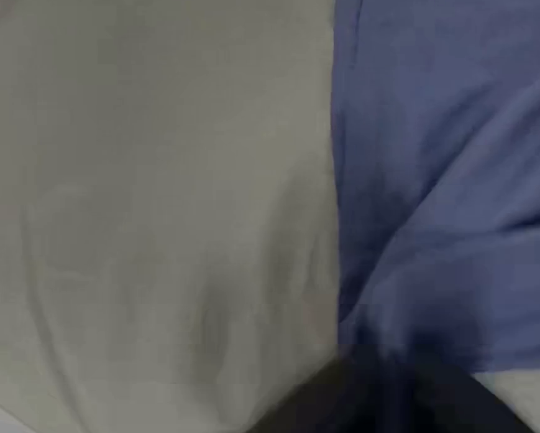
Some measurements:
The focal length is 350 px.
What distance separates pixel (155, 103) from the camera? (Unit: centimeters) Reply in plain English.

Pixel (155, 103) sits 21.7 centimeters from the camera.

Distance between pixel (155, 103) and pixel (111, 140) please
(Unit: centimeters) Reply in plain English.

Measured in 3D, the distance from pixel (155, 103) to pixel (111, 140) is 3.6 centimeters.

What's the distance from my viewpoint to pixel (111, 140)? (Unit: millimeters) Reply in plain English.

In this image, the depth of pixel (111, 140) is roughly 210 millimeters.

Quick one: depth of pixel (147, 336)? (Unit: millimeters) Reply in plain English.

From the lens, pixel (147, 336) is about 153 millimeters away.

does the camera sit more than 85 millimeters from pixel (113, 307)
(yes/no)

yes

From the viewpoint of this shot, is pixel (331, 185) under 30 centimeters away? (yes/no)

yes

